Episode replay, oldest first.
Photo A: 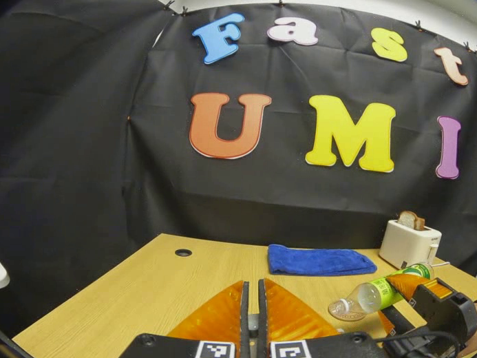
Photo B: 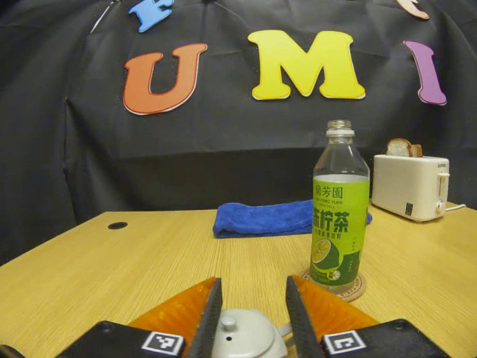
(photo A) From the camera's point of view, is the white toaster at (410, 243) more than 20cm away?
yep
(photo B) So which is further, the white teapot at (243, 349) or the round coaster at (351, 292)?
the round coaster
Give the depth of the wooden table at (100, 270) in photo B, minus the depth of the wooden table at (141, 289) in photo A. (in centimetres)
-12.1cm
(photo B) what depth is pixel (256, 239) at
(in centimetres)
approximately 38.8cm
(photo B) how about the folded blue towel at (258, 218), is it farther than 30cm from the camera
yep
